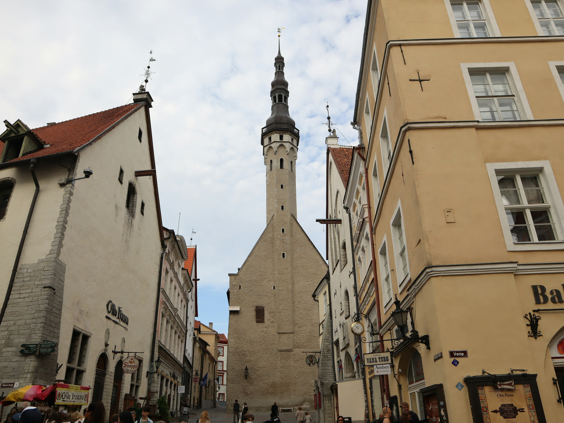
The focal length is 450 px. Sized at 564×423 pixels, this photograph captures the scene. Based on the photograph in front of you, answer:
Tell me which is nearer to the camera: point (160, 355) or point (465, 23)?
point (465, 23)

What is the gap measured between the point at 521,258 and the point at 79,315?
1208 cm

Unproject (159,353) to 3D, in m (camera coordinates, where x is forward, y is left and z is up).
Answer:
(23.05, 6.30, -7.31)

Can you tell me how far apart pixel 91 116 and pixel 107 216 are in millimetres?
5446

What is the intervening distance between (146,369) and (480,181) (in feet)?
57.2

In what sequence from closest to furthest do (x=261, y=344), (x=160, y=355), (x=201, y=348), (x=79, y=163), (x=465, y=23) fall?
(x=465, y=23) → (x=79, y=163) → (x=160, y=355) → (x=261, y=344) → (x=201, y=348)

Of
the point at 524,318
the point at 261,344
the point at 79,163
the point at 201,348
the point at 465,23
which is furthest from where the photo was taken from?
the point at 201,348

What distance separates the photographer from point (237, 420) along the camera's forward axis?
22.2 metres

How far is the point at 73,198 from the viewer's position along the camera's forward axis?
13.5 m

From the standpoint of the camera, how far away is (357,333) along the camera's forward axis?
14326 millimetres

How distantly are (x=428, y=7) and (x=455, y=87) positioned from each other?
2.67m

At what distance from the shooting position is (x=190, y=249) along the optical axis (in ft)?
136

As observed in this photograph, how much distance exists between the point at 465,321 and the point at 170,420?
16.6 meters

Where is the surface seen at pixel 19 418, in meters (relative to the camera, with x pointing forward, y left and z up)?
(5.78, 3.36, -2.66)

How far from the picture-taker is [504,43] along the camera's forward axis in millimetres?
10270

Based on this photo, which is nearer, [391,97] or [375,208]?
[391,97]

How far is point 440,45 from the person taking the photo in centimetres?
1029

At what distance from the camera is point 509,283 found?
302 inches

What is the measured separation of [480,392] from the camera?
6823 mm

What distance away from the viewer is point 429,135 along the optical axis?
902 cm

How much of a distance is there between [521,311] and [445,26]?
6941 millimetres

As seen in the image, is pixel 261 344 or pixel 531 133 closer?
pixel 531 133

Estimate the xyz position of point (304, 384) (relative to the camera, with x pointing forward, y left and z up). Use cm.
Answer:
(3676, -183, -1423)
